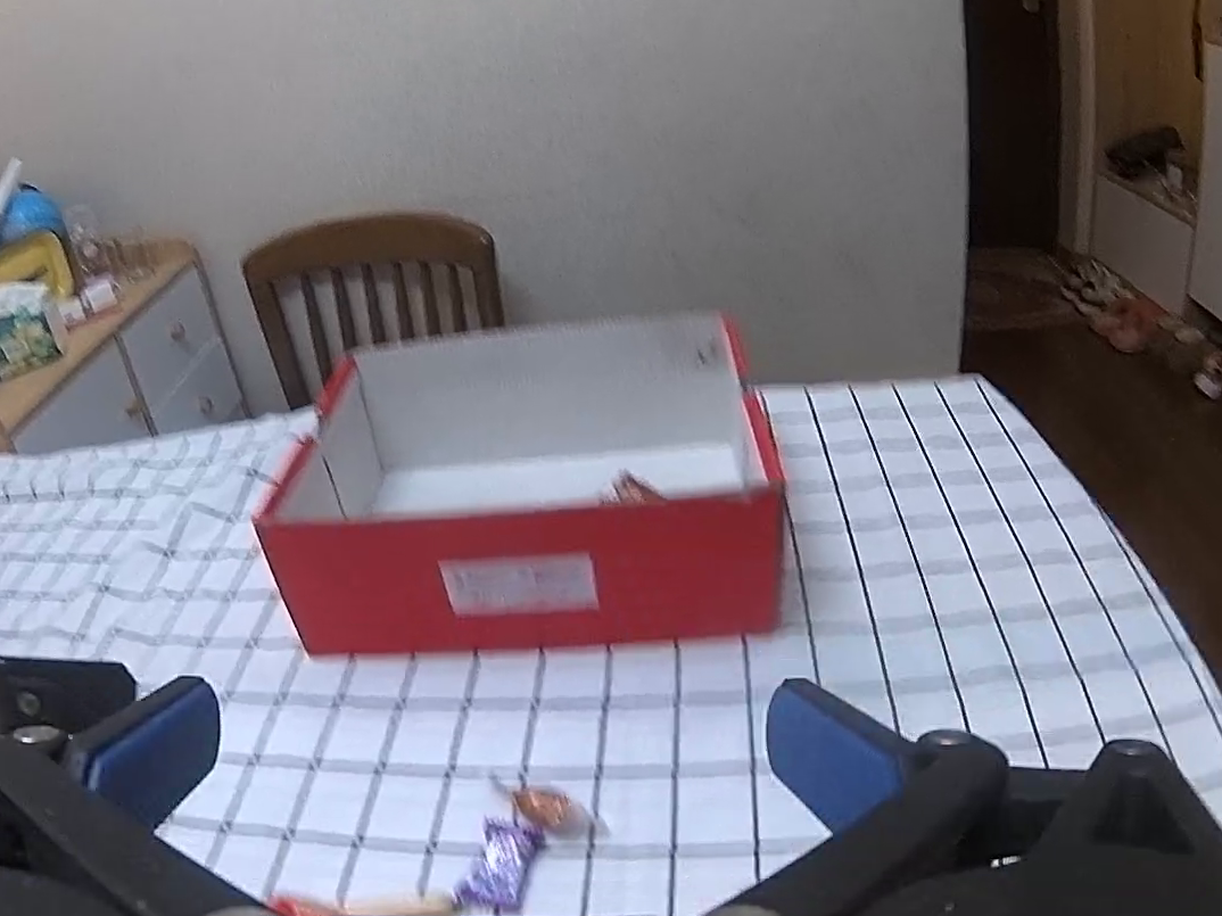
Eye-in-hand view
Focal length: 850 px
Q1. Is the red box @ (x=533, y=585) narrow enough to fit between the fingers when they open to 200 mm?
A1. no

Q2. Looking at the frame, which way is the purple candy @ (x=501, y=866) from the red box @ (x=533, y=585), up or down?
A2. down

